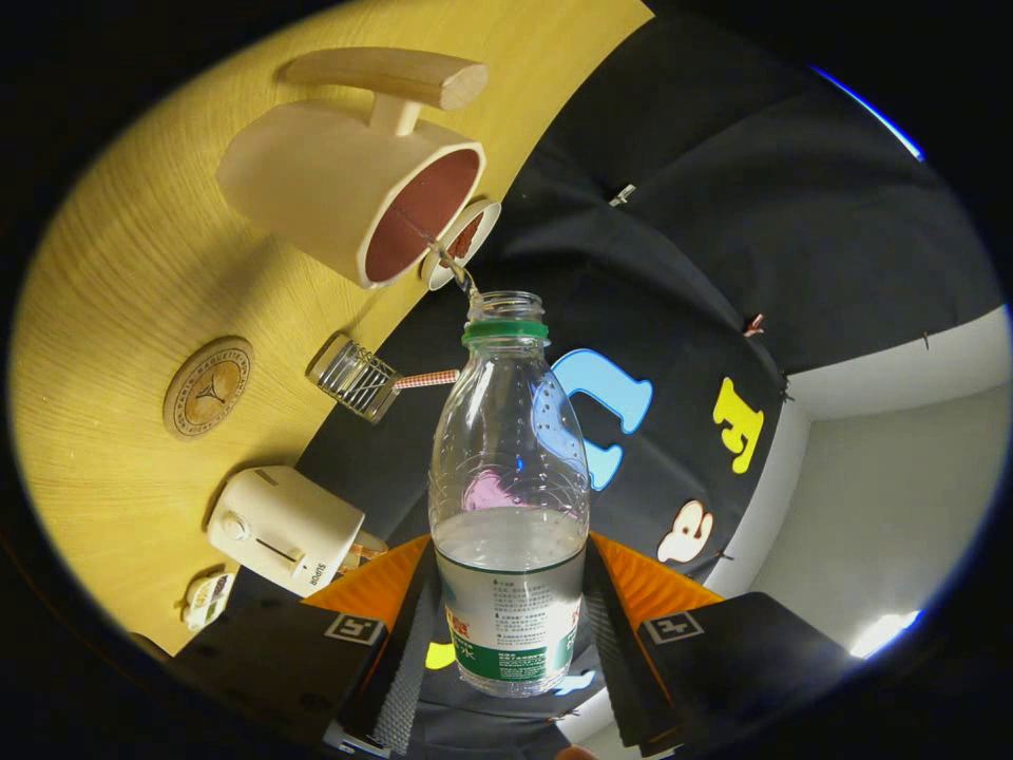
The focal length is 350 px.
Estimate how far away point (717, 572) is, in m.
1.084
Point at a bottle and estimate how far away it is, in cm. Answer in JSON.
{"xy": [509, 497], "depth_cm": 10.0}
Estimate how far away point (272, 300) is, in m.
0.213
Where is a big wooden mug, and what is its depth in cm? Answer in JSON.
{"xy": [354, 181], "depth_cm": 8.5}
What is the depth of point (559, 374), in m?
0.791
